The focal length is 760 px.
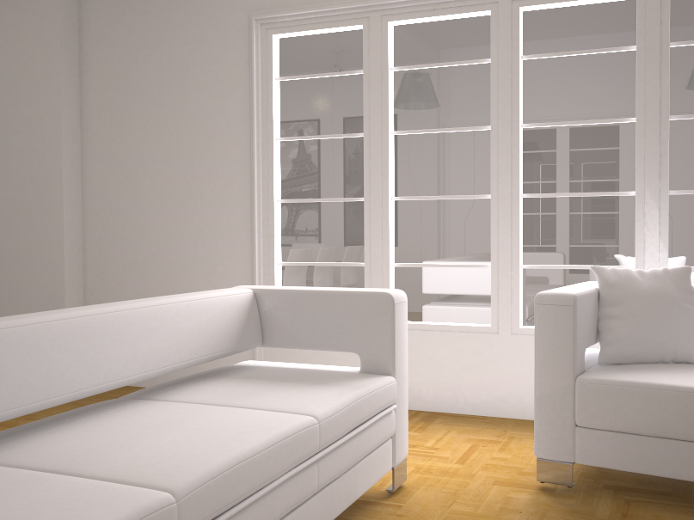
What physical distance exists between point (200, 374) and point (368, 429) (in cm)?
75

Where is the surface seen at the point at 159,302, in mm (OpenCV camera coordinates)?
(-673, 154, 2763)

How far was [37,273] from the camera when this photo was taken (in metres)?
5.57

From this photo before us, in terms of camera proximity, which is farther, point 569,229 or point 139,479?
point 569,229

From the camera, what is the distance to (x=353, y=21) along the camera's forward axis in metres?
4.73

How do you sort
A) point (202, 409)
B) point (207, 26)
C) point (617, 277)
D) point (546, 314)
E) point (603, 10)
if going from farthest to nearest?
1. point (207, 26)
2. point (603, 10)
3. point (617, 277)
4. point (546, 314)
5. point (202, 409)

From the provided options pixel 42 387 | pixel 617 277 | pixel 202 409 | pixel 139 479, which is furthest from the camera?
pixel 617 277

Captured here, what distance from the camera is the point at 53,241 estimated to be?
5.50 metres

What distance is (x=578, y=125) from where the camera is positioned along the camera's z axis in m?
4.26

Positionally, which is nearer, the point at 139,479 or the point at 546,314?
the point at 139,479

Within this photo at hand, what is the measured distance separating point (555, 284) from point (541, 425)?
132cm

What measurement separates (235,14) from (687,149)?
2.94 meters

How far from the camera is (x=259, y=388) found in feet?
9.19

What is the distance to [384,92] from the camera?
184 inches

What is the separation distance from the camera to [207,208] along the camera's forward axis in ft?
17.0

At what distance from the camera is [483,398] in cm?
449

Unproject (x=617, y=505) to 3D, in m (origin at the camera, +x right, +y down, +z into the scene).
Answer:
(1.08, 0.98, 3.01)

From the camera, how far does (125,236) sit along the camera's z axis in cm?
547

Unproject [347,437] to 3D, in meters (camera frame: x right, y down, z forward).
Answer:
(0.00, 0.61, 2.63)

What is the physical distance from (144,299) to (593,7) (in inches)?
117

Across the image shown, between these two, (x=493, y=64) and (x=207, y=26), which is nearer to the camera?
(x=493, y=64)

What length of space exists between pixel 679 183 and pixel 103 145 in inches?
151

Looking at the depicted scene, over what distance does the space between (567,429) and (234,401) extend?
4.68 ft
